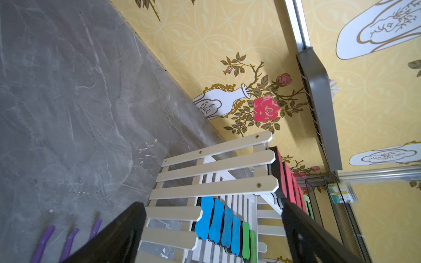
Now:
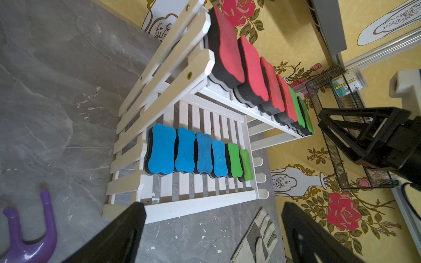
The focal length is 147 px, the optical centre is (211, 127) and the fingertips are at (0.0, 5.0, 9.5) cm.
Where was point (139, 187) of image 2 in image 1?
[192, 248]
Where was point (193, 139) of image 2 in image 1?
[222, 211]
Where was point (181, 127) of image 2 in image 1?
[217, 199]
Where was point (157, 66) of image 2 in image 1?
[219, 154]
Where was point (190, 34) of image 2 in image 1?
[259, 158]
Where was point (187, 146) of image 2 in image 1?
[218, 217]
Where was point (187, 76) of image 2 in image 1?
[256, 184]
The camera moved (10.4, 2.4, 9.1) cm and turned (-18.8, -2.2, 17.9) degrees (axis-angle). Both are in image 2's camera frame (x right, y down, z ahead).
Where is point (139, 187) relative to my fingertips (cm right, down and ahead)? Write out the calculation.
Match in image 1: (192, 248)
Lens distortion: small
Corrected for the turn = (192, 248) rotated by (18.8, 2.2, -17.9) degrees = (225, 182)
Shift in x = 225 - 139 = 86 px
Pixels from centre = 225 - 211 = 14 px
Depth = (focal length * move right - pixels from centre * move ahead) / shift = (147 * 10.4 - 14 * 9.1) / 86 = (1528.8 - 127.4) / 86 = 1401.4 / 86 = 16.3 cm
Right of the camera ≈ -8.0 cm
Down from the camera ≈ 6.3 cm
From the fingertips = (right, down, depth) - fingertips = (-8.0, 6.3, 16.3) - (0.0, 5.0, 9.5) = (-8.0, 1.3, 6.8) cm
Is that point where the fingertips would close? no
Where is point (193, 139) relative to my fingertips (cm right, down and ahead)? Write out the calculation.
Match in image 1: (222, 211)
Lens distortion: small
Corrected for the turn = (222, 211) rotated by (18.8, 2.2, -17.9) degrees = (242, 149)
Shift in x = 242 - 193 = 49 px
Pixels from centre = 242 - 211 = 31 px
Depth = (focal length * move right - pixels from centre * move ahead) / shift = (147 * 10.4 - 31 * 9.1) / 49 = (1528.8 - 282.1) / 49 = 1246.7 / 49 = 25.4 cm
Right of the camera ≈ -3.1 cm
Down from the camera ≈ 1.9 cm
From the fingertips = (right, down, depth) - fingertips = (-3.1, 1.9, 25.4) - (0.0, 5.0, 9.5) = (-3.1, -3.1, 15.9) cm
Is that point where the fingertips would close? no
